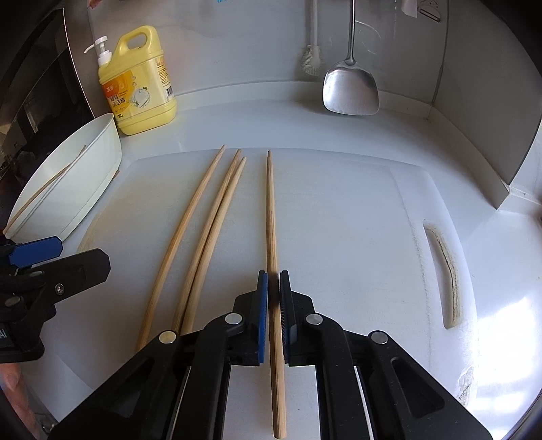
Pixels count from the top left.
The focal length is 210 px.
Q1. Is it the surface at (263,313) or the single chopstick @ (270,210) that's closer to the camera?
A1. surface at (263,313)

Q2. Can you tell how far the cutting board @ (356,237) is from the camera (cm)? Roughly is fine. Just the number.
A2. 15

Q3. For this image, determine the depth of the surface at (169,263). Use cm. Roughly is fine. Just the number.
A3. 14

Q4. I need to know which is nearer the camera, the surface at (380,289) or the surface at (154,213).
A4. surface at (380,289)

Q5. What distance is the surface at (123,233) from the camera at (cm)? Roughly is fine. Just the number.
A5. 17

